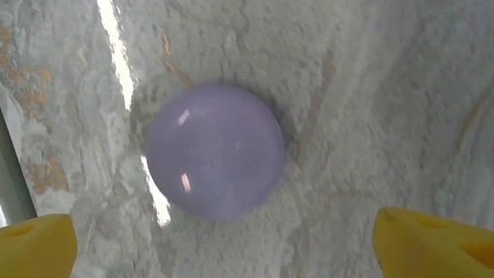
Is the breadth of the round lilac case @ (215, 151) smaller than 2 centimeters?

no

